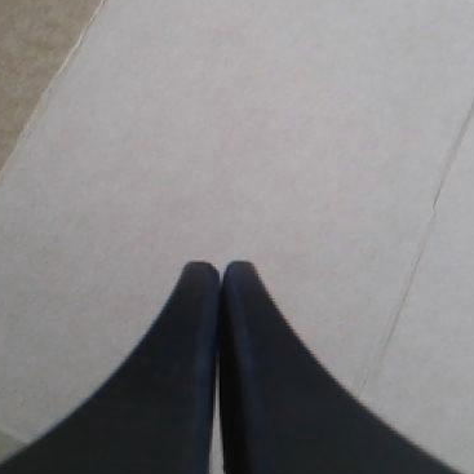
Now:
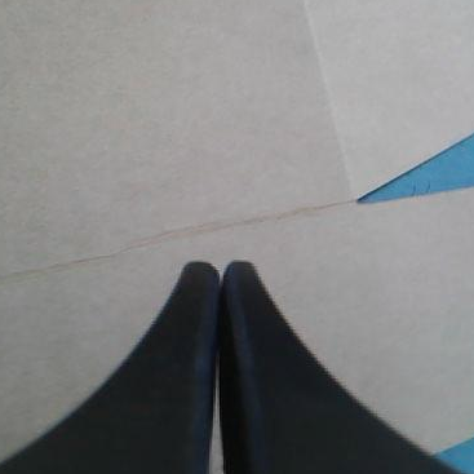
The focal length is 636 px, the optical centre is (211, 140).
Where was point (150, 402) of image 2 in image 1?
on the gripper
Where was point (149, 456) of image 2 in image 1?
on the gripper
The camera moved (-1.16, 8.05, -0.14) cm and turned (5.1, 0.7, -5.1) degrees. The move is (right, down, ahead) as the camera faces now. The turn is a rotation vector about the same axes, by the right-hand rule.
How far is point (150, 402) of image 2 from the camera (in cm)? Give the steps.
Match in image 1: it moves with the camera, so can't triangulate
Depth by eye ≈ 7.4 cm
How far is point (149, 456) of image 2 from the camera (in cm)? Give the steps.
Match in image 1: it moves with the camera, so can't triangulate
Depth by eye ≈ 6.2 cm
